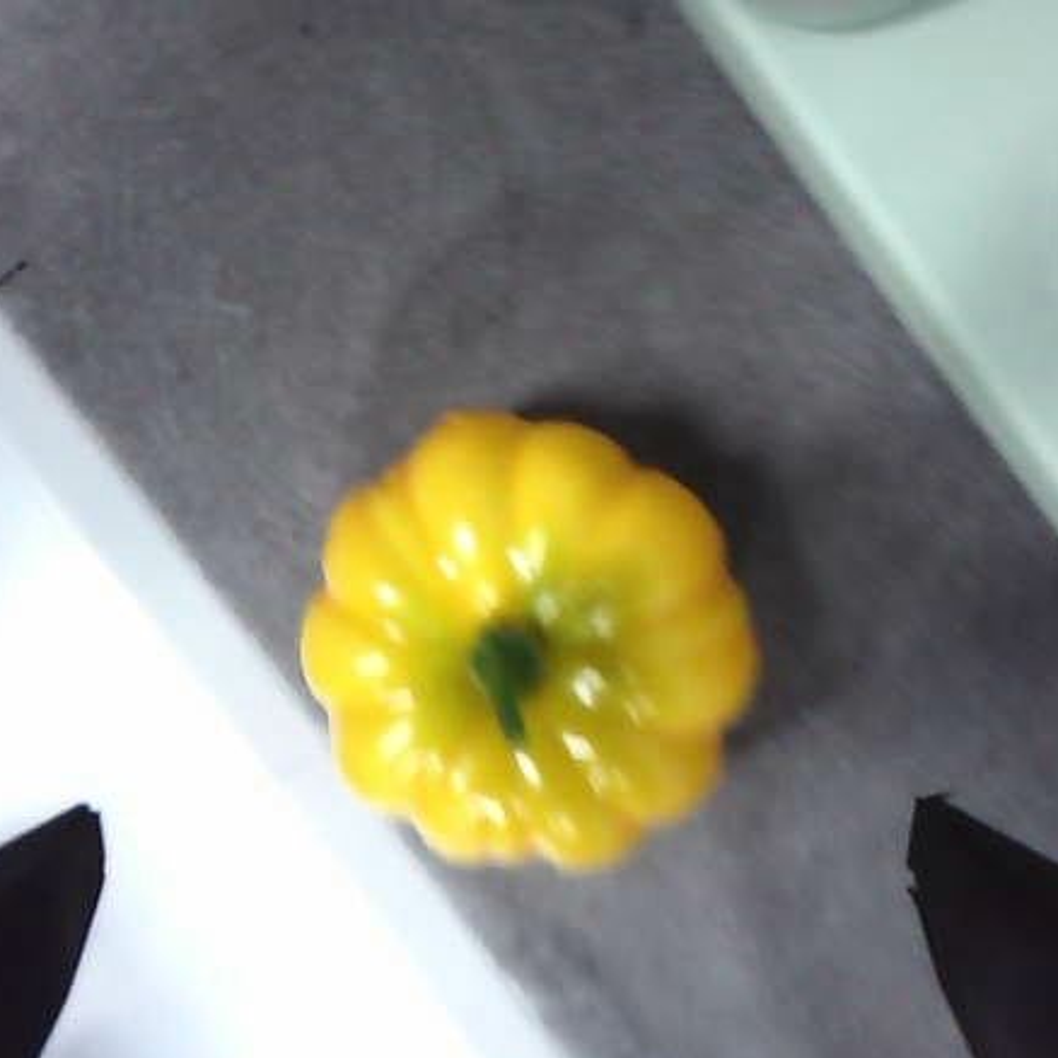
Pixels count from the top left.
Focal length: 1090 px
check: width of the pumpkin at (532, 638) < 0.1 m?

Yes.

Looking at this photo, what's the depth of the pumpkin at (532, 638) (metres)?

0.177 m.

